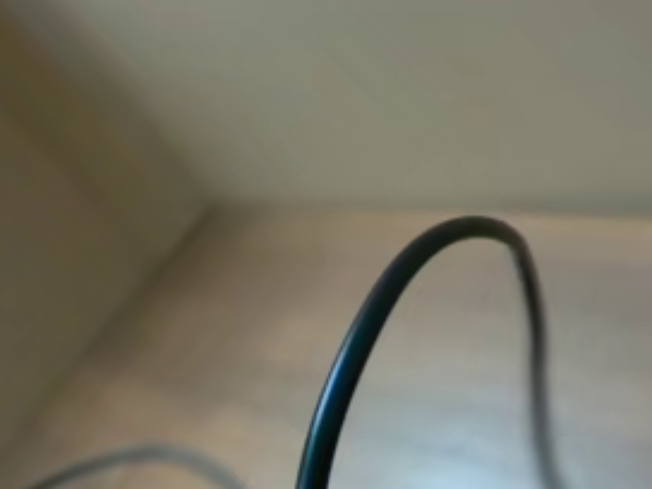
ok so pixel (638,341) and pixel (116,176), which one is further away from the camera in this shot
pixel (116,176)

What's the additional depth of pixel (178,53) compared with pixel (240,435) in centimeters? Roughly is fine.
15 cm

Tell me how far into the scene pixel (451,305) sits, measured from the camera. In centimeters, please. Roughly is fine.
66 cm

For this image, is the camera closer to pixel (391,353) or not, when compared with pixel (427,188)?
yes

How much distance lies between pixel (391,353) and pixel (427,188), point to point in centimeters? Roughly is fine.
19 cm

